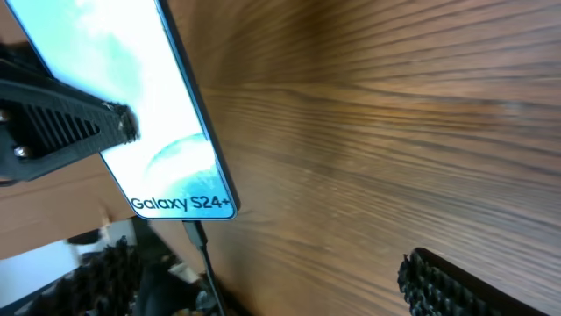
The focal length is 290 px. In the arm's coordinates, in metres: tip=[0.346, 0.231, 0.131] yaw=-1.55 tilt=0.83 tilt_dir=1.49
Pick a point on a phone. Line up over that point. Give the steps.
Phone: at (106, 42)
Where the gripper would land: (437, 160)
Error right in the picture ≈ -0.098 m
Error up in the picture ≈ 0.069 m
Picture right, in the arm's axes = (cos(yaw), sin(yaw)) = (cos(-1.55), sin(-1.55)) = (0.021, -1.000)
Picture up, in the arm's axes = (-sin(yaw), cos(yaw)) = (1.000, 0.021)
Move = error right · picture right + error up · picture up = -0.098 · (0.021, -1.000) + 0.069 · (1.000, 0.021) = (0.067, 0.099) m
Target = tip + move = (0.346, 0.231) + (0.067, 0.099) = (0.413, 0.330) m
Distance to move = √(0.067² + 0.099²) = 0.120 m
Lined up to begin with (within 0.02 m)? 0.120 ≥ 0.02, so no
